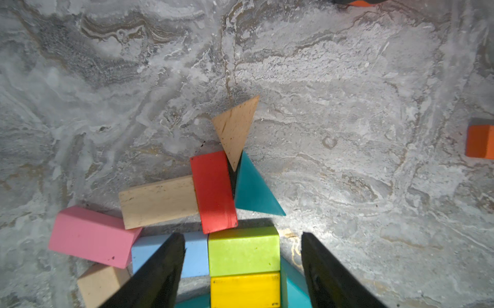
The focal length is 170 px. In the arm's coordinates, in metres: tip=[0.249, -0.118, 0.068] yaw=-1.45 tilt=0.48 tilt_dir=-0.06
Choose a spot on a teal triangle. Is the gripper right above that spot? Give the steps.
Teal triangle: at (254, 198)
Going straight down, the gripper lands at: (238, 209)
Error right in the picture ≈ 0.011 m
Error up in the picture ≈ 0.012 m
Picture right, in the arm's axes = (cos(yaw), sin(yaw)) = (cos(-1.45), sin(-1.45)) = (0.121, -0.993)
Picture up, in the arm's axes = (-sin(yaw), cos(yaw)) = (0.993, 0.121)
Move = error right × picture right + error up × picture up = 0.011 × (0.121, -0.993) + 0.012 × (0.993, 0.121) = (0.013, -0.009) m
Target = tip + move = (0.249, -0.118) + (0.013, -0.009) = (0.262, -0.127) m
Length of the move = √(0.013² + (-0.009)²) = 0.016 m
Lined up (within 0.02 m)? 0.016 < 0.02, so yes
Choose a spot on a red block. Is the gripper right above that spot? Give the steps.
Red block: at (210, 165)
Going straight down, the gripper lands at: (238, 209)
Error right in the picture ≈ -0.024 m
Error up in the picture ≈ 0.035 m
Picture right, in the arm's axes = (cos(yaw), sin(yaw)) = (cos(-1.45), sin(-1.45)) = (0.121, -0.993)
Picture up, in the arm's axes = (-sin(yaw), cos(yaw)) = (0.993, 0.121)
Move = error right × picture right + error up × picture up = -0.024 × (0.121, -0.993) + 0.035 × (0.993, 0.121) = (0.032, 0.028) m
Target = tip + move = (0.249, -0.118) + (0.032, 0.028) = (0.281, -0.090) m
Length of the move = √(0.032² + 0.028²) = 0.043 m
Lined up (within 0.02 m)? 0.043 ≥ 0.02, so no
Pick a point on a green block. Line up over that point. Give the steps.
Green block: at (244, 250)
Going straight down, the gripper lands at: (238, 209)
Error right in the picture ≈ 0.005 m
Error up in the picture ≈ -0.033 m
Picture right, in the arm's axes = (cos(yaw), sin(yaw)) = (cos(-1.45), sin(-1.45)) = (0.121, -0.993)
Picture up, in the arm's axes = (-sin(yaw), cos(yaw)) = (0.993, 0.121)
Move = error right × picture right + error up × picture up = 0.005 × (0.121, -0.993) + (-0.033) × (0.993, 0.121) = (-0.032, -0.009) m
Target = tip + move = (0.249, -0.118) + (-0.032, -0.009) = (0.217, -0.127) m
Length of the move = √((-0.032)² + (-0.009)²) = 0.033 m
Lined up to begin with (within 0.02 m)? 0.033 ≥ 0.02, so no
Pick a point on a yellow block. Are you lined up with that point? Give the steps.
Yellow block: at (253, 290)
Going straight down, the gripper lands at: (238, 209)
Error right in the picture ≈ 0.012 m
Error up in the picture ≈ -0.067 m
Picture right, in the arm's axes = (cos(yaw), sin(yaw)) = (cos(-1.45), sin(-1.45)) = (0.121, -0.993)
Picture up, in the arm's axes = (-sin(yaw), cos(yaw)) = (0.993, 0.121)
Move = error right × picture right + error up × picture up = 0.012 × (0.121, -0.993) + (-0.067) × (0.993, 0.121) = (-0.065, -0.020) m
Target = tip + move = (0.249, -0.118) + (-0.065, -0.020) = (0.184, -0.138) m
Length of the move = √((-0.065)² + (-0.020)²) = 0.068 m
Lined up (within 0.02 m)? 0.068 ≥ 0.02, so no
